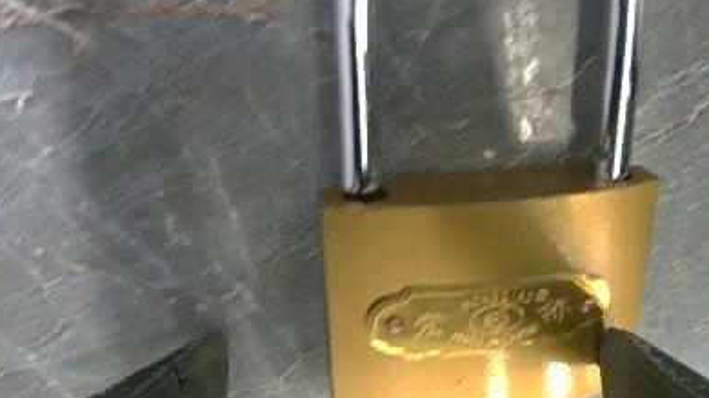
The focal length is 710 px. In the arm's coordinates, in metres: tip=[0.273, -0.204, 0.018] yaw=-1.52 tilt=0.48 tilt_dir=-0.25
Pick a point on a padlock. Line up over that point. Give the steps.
Padlock: at (473, 282)
Going straight down, the gripper lands at: (413, 351)
Offset right in the picture: about 0.011 m
Offset up in the picture: about 0.019 m
Picture right, in the arm's axes = (cos(yaw), sin(yaw)) = (cos(-1.52), sin(-1.52)) = (0.051, -0.999)
Picture up, in the arm's axes = (-sin(yaw), cos(yaw)) = (0.999, 0.051)
Move = offset right * picture right + offset up * picture up = 0.011 * (0.051, -0.999) + 0.019 * (0.999, 0.051) = (0.020, -0.010) m
Target = tip + move = (0.273, -0.204) + (0.020, -0.010) = (0.293, -0.214) m
Length of the move = sqrt(0.020^2 + (-0.010)^2) = 0.022 m
Lined up before the move (within 0.02 m)? 0.022 >= 0.02, so no
